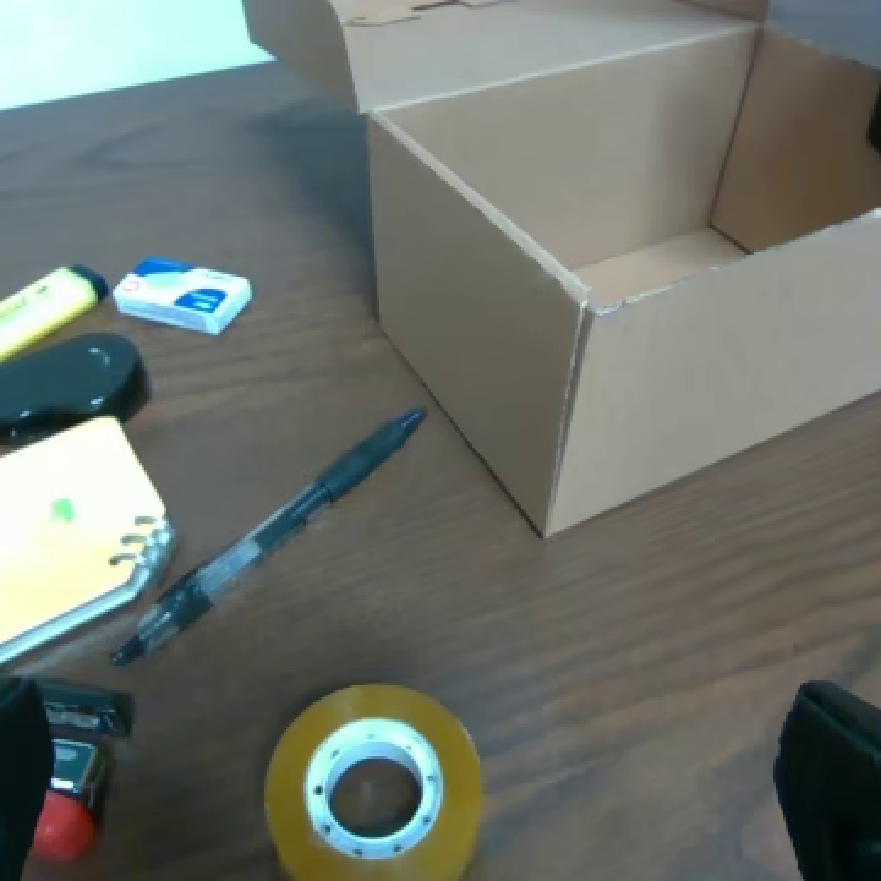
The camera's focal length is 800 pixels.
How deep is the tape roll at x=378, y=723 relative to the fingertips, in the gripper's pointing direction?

Approx. 8.8 centimetres

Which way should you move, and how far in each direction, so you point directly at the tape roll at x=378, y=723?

Left 0.8 centimetres, then down 9.0 centimetres

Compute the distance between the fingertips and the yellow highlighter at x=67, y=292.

Approx. 32.3 centimetres

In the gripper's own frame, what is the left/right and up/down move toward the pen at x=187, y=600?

Left 7.0 centimetres, then down 8.5 centimetres

